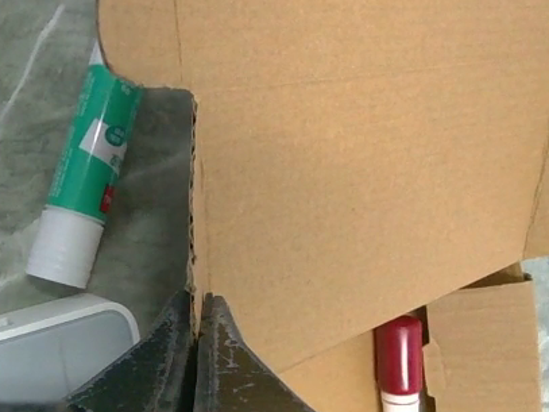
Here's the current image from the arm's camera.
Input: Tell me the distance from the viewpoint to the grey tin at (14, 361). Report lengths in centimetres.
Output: 15.9 centimetres
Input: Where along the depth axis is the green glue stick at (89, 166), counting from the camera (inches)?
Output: 6.9 inches
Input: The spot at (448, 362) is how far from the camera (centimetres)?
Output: 28.2 centimetres
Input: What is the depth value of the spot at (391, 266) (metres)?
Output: 0.211 metres
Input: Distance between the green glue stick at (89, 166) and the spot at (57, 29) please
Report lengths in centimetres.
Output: 4.9 centimetres
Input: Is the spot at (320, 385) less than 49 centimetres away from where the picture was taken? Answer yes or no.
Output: Yes
